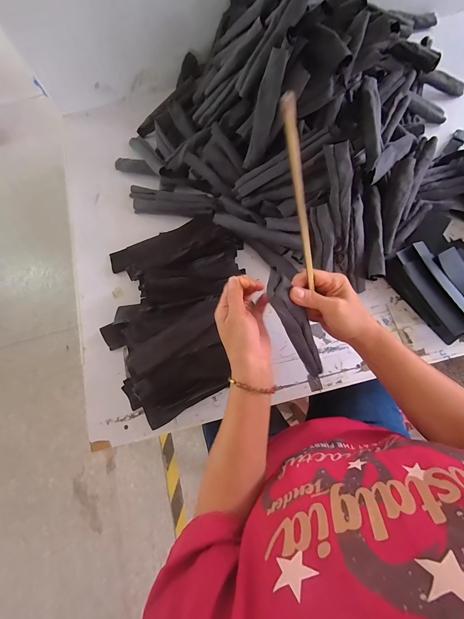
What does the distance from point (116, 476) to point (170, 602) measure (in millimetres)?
1120

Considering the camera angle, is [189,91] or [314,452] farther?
[189,91]

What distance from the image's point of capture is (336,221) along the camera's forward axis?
0.51 m

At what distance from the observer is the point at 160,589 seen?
0.28m

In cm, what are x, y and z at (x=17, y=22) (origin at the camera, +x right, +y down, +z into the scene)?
(-47.0, -62.9, 59.9)

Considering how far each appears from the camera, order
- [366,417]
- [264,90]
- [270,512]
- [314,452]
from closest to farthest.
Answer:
[270,512] → [314,452] → [264,90] → [366,417]

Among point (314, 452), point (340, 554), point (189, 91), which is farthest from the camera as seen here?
point (189, 91)

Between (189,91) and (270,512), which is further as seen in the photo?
(189,91)

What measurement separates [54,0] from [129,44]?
15.6 centimetres

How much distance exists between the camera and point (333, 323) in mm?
358

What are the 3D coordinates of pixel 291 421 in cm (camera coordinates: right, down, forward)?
(22.9, 43.4, 105.6)

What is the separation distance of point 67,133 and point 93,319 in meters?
0.53

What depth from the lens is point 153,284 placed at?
1.723 ft

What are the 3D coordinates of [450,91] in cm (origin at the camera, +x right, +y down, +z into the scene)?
(53.4, -53.3, 66.8)

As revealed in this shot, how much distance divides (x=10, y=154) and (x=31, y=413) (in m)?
1.67

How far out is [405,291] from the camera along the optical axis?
0.54 metres

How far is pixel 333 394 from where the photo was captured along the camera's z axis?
57.8cm

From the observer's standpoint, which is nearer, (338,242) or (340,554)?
(340,554)

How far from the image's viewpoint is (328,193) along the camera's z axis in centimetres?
49.3

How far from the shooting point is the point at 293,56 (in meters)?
0.46

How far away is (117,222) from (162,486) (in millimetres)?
1108

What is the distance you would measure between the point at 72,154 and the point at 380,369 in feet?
2.77

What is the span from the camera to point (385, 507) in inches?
9.17
